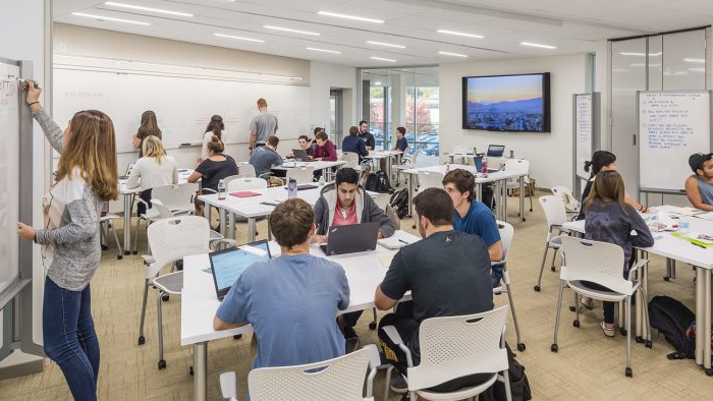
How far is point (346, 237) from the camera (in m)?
3.615
